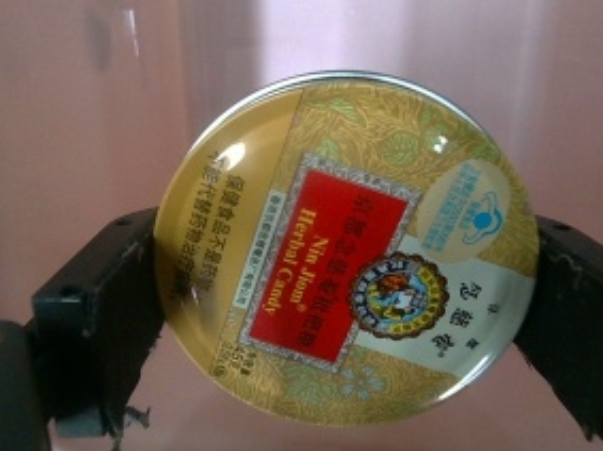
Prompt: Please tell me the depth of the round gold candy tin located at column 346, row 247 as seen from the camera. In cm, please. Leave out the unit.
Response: 8.0

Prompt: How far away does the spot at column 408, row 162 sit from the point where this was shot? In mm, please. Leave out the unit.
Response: 75

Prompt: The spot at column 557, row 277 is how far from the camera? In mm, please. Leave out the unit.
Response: 81

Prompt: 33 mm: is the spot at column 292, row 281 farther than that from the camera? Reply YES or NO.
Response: YES

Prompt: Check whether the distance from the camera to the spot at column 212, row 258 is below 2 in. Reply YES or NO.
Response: NO

